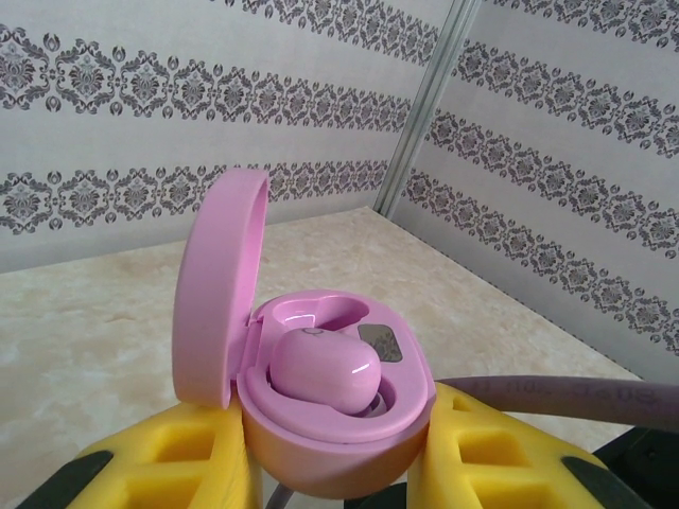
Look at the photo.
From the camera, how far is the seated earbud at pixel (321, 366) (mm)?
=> ~74 mm
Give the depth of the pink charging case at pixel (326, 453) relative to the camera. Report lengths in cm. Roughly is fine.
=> ~7 cm
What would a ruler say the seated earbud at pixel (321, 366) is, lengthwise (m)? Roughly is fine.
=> ~0.02 m
